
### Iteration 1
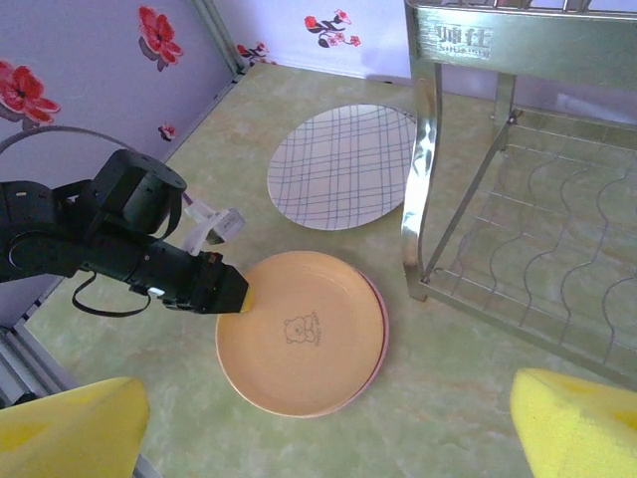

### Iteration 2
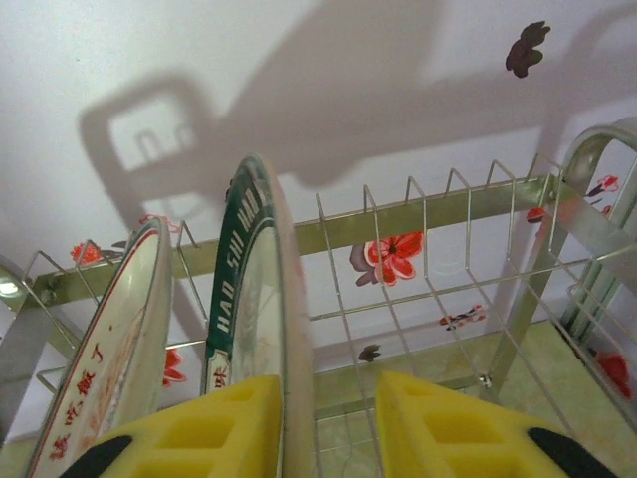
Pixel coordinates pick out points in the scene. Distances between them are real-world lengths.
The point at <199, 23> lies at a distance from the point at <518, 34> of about two hundred forty-three millimetres.
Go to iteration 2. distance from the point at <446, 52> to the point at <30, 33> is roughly two hundred ninety-five millimetres
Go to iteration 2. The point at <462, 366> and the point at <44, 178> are five hundred twenty-nine millimetres apart.
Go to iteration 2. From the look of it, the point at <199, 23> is two hundred sixty-five millimetres from the camera.
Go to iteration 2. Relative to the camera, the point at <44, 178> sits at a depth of three hundred seventeen millimetres.
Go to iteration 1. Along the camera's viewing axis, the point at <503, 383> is four hundred twelve millimetres out.
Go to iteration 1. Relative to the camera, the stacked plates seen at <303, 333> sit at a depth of four hundred eighty-three millimetres.
